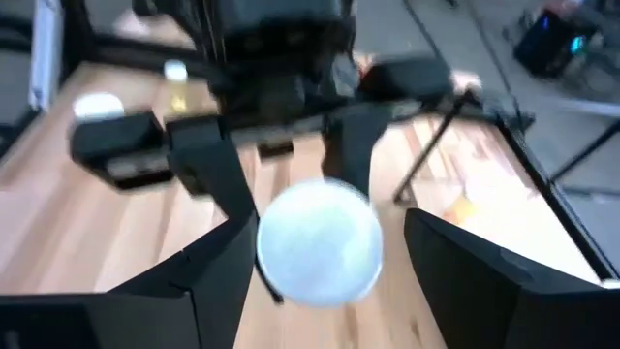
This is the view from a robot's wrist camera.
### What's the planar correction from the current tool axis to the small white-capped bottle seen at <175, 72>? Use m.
To line the gripper up with the small white-capped bottle seen at <175, 72> in its own frame, it should move 0.187 meters left and 0.033 meters up.

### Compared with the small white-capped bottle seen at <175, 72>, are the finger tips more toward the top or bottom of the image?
The finger tips are nearer the bottom of the image than the small white-capped bottle seen at <175, 72>.

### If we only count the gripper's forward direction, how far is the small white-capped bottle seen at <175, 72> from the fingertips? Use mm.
About 338 millimeters along the axis.

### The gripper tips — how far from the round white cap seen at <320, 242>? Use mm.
Roughly 9 millimeters.

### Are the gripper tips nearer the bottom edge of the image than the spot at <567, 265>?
No.

